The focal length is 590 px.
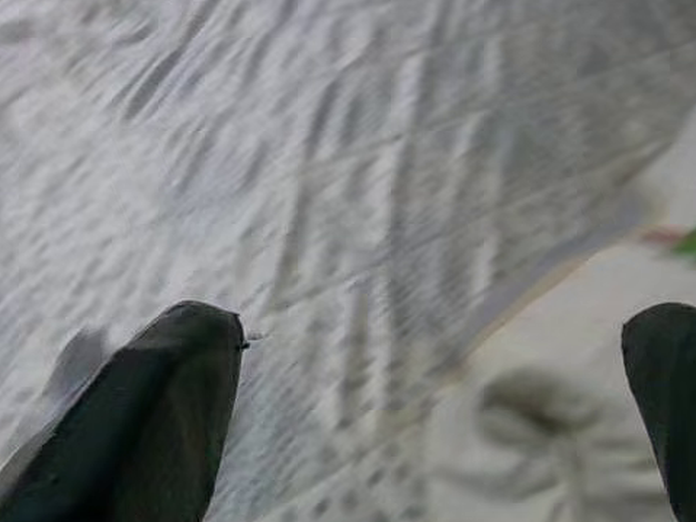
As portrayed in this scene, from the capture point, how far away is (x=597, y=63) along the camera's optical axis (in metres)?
0.570

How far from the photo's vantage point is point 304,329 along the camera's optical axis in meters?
0.345

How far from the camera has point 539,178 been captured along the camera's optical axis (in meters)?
0.449

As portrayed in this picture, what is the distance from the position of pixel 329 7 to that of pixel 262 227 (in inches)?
12.09

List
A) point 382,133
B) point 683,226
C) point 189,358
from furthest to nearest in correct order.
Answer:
point 382,133 → point 683,226 → point 189,358

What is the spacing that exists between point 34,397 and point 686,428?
313mm

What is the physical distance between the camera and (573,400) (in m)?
0.226

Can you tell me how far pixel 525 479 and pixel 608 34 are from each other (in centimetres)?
52.0

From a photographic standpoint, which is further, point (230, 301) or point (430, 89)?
point (430, 89)

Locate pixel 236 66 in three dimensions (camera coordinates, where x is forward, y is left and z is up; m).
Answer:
(0.520, 0.094, 0.165)

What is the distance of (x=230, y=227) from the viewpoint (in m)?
0.394

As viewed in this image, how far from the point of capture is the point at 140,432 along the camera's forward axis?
63 millimetres

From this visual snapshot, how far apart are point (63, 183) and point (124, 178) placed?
3.8 cm

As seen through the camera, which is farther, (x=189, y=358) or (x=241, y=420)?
(x=241, y=420)

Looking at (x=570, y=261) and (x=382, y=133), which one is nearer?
(x=570, y=261)

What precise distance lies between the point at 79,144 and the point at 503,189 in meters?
0.308

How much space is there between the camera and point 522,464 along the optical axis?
10.13 inches

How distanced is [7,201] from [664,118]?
523 mm

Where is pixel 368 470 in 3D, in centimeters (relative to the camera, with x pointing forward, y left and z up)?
(29.1, -1.0, -10.4)

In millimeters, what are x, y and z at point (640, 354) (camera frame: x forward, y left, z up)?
(96, -49, -16)

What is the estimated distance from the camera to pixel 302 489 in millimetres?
284

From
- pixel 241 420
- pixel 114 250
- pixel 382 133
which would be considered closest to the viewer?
pixel 241 420

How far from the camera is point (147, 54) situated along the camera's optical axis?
0.525m
